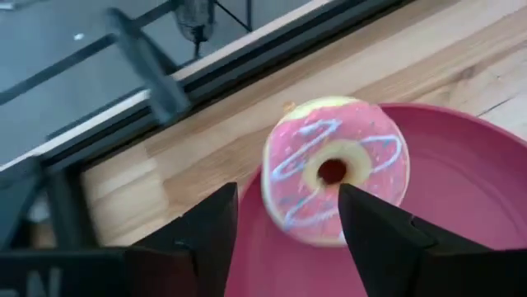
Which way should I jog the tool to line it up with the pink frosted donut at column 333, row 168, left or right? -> Pretty sure it's right.
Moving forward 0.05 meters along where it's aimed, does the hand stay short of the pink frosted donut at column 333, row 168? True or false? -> False.
